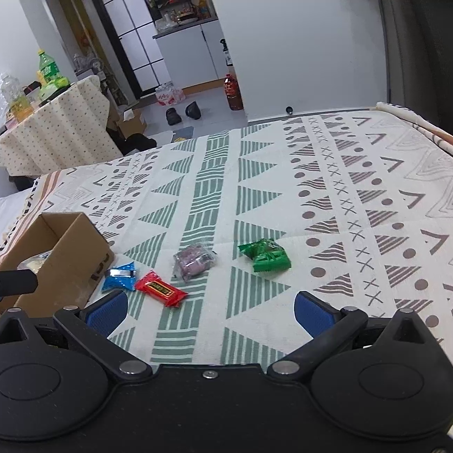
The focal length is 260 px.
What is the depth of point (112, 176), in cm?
65.5
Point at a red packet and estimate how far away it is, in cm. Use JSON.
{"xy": [151, 283], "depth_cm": 33.0}
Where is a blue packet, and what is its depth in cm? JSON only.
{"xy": [124, 276], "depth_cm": 35.1}
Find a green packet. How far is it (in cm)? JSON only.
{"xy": [269, 257], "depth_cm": 29.1}
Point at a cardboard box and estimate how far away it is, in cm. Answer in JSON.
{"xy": [77, 261], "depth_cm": 33.5}
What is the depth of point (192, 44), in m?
2.15
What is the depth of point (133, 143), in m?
1.69
